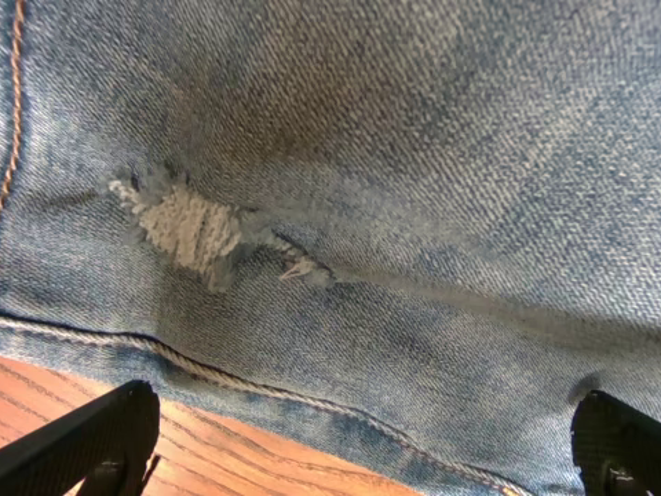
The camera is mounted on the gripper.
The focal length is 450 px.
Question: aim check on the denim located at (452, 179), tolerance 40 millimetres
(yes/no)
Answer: no

